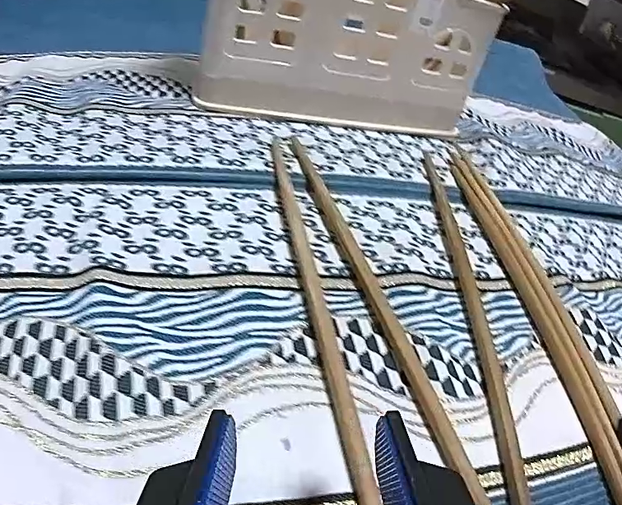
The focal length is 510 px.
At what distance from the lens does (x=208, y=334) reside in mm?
185

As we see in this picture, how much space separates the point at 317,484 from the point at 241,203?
0.472 feet

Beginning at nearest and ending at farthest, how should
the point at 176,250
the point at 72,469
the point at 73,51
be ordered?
1. the point at 72,469
2. the point at 176,250
3. the point at 73,51

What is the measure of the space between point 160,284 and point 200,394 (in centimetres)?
5.4

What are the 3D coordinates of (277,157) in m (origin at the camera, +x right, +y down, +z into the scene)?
(-0.018, -0.052, 0.276)

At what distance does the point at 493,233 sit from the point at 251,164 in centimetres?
14.0

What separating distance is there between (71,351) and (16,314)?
3.0cm

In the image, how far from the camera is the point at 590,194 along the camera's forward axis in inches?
13.97

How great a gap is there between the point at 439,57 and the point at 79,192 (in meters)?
0.238

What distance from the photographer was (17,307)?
172 mm

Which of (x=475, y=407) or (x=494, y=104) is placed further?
(x=494, y=104)

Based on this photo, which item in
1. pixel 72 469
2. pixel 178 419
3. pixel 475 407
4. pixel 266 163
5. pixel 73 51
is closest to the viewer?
pixel 72 469

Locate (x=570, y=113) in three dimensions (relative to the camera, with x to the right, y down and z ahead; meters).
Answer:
(0.297, -0.165, 0.515)

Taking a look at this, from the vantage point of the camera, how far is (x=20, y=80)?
0.294 meters

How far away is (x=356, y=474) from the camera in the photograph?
0.154 metres

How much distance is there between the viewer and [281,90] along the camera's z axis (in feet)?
1.025

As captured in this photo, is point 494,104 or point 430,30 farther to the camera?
point 494,104

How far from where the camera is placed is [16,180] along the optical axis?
221 mm

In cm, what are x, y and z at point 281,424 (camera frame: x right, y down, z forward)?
(-1.0, 5.8, 16.5)

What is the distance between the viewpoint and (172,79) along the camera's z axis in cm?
33.1

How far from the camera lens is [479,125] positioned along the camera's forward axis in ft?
1.255

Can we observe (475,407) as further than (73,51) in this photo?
No

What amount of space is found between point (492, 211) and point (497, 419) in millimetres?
142
